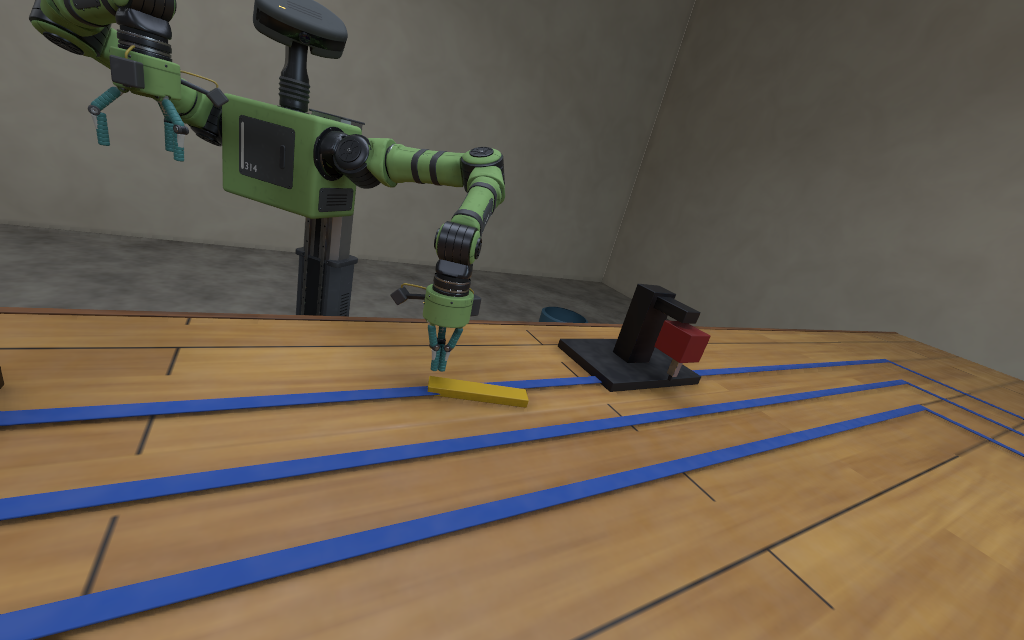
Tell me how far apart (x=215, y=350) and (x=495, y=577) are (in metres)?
0.609

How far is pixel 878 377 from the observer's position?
158.6 centimetres

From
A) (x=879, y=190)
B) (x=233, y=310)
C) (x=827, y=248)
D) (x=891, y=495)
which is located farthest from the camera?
(x=827, y=248)

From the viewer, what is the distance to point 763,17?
13.286 feet

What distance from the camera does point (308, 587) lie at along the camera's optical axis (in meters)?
0.398

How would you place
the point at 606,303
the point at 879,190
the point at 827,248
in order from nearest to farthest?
the point at 879,190 < the point at 827,248 < the point at 606,303

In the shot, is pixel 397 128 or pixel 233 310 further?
pixel 397 128

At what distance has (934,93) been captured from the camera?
9.812 feet

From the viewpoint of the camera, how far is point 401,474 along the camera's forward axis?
1.831 ft

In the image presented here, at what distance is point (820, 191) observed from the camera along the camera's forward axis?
3.593m

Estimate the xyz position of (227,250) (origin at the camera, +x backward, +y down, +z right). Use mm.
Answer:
(-3529, -597, -2442)

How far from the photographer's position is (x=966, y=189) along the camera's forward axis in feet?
9.322

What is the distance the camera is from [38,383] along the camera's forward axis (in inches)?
21.73

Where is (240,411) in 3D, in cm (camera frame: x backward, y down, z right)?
(-59.5, 13.2, -39.3)

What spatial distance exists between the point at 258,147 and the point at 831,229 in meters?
4.210

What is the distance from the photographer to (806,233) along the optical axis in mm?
3678

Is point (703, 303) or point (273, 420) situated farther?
point (703, 303)

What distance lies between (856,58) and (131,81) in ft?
15.619

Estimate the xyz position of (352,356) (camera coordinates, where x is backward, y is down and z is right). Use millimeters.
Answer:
(-806, 72, -313)

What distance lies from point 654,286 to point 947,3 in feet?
13.134

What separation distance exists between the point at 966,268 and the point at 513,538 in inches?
155.44

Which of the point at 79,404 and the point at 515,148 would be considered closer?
the point at 79,404

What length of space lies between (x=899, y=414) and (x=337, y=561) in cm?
157.1
